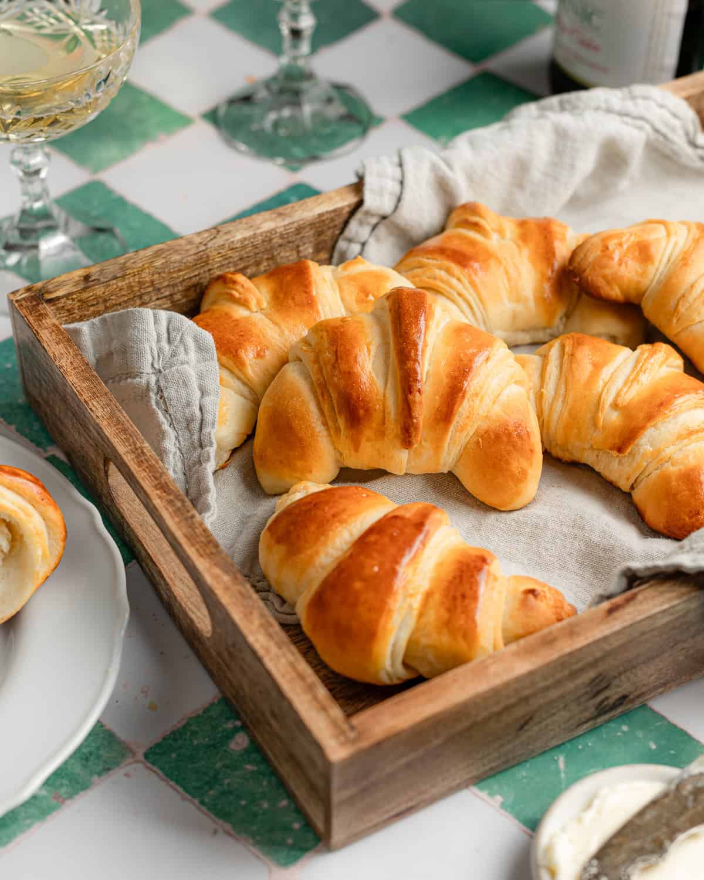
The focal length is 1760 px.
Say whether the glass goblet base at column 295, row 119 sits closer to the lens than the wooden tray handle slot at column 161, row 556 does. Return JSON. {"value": false}
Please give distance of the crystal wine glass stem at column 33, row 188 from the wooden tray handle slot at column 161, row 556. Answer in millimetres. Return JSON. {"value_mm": 233}
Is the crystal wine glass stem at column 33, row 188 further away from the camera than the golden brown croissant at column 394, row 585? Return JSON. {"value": true}
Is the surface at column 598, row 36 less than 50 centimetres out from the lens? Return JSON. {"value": false}
